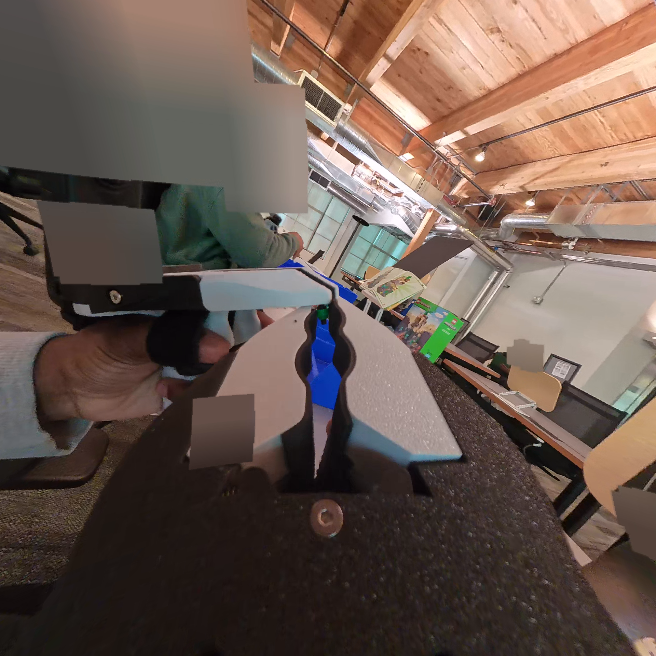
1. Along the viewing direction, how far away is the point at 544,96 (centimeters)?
The depth is 239.4 centimeters.
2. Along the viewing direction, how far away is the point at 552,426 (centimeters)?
The depth is 183.1 centimeters.
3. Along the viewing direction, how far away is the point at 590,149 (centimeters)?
The depth is 312.4 centimeters.
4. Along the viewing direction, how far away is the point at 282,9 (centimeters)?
The depth is 311.0 centimeters.
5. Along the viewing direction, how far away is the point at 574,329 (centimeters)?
The depth is 422.5 centimeters.
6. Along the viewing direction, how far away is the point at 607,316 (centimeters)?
The depth is 394.7 centimeters.
